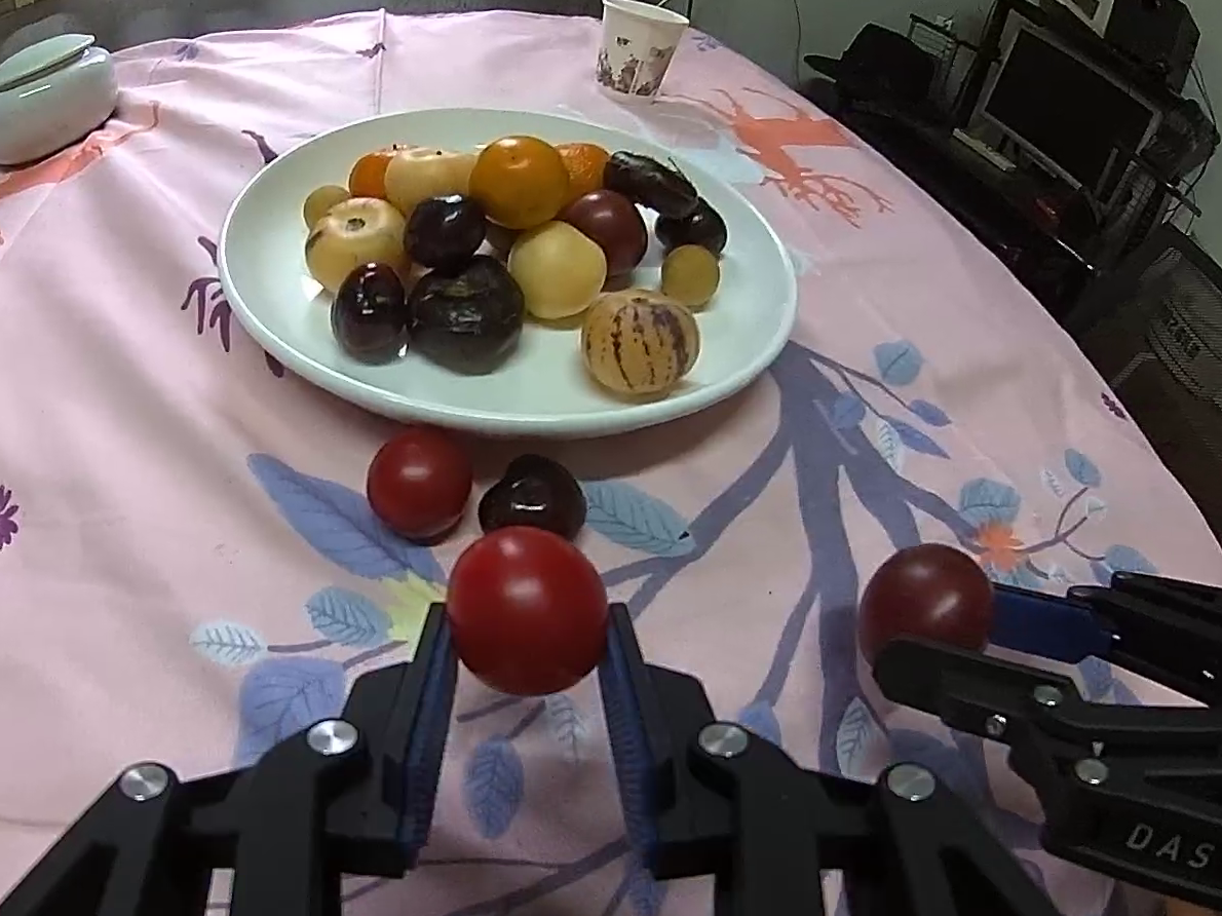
Query: Is the shiny red tomato seen at (527, 606) narrow enough for a parallel gripper with a 1.4 centimetres stroke? Return a boolean.
Result: false
Query: Relative to the photo, should the white oval plate seen at (544, 393) be pushed down or up so it arrives at the shiny red tomato seen at (527, 606)?
Result: down
Query: The paper cup is the goal; which way does the white oval plate seen at (544, 393) move relative to the camera: farther or closer?
Result: farther
Query: Measured from the camera, is the white oval plate seen at (544, 393) farther or closer than the shiny red tomato seen at (527, 606)?
Result: farther
